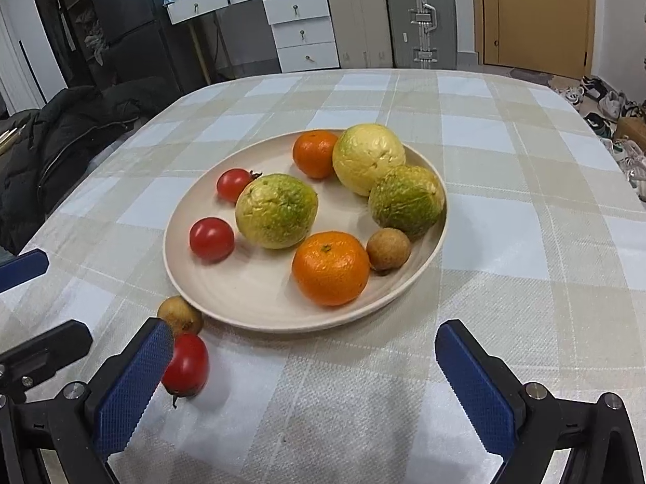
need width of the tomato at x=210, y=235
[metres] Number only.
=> 0.032
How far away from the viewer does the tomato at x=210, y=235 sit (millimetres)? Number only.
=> 218
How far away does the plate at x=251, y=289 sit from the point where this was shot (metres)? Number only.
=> 0.207
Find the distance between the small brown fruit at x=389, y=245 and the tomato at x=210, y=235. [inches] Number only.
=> 4.8
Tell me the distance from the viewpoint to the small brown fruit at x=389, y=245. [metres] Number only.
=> 0.180
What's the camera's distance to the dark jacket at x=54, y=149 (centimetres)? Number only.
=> 58.2
